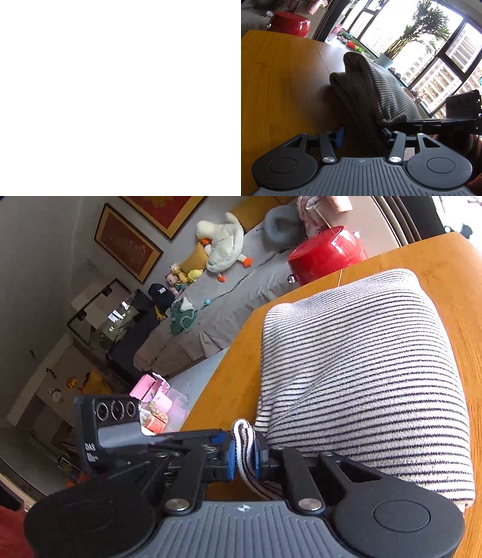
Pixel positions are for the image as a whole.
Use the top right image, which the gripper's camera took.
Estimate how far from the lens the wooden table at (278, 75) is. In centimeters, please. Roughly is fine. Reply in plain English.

Roughly 16 cm from the viewpoint.

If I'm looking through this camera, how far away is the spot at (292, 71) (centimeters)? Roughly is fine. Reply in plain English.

19 cm or so.

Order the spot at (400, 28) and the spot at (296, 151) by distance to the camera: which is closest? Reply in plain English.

Closer: the spot at (296, 151)

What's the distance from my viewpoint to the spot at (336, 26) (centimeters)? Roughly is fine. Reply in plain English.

The spot at (336, 26) sits about 159 cm away.

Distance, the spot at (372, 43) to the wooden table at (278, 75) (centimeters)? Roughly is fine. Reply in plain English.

Approximately 297 cm.

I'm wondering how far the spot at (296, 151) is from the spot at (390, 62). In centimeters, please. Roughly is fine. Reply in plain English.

That's roughly 208 cm.

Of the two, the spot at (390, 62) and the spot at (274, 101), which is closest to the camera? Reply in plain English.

The spot at (274, 101).

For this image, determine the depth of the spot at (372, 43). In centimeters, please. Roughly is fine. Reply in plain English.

The camera is 272 cm from the spot at (372, 43).

